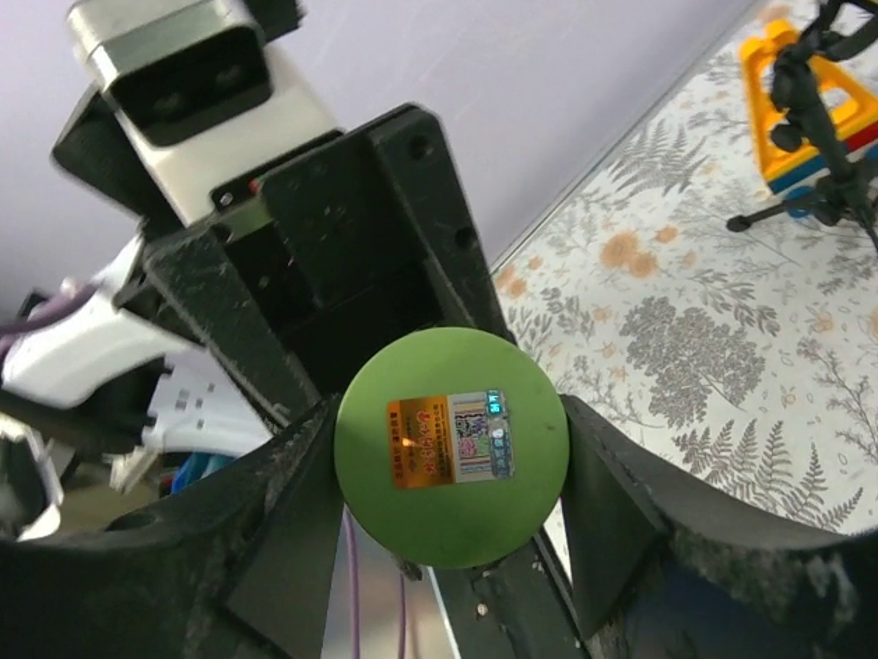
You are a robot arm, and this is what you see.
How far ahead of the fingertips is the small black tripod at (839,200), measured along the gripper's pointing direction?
11.2 inches
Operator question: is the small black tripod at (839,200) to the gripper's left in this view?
No
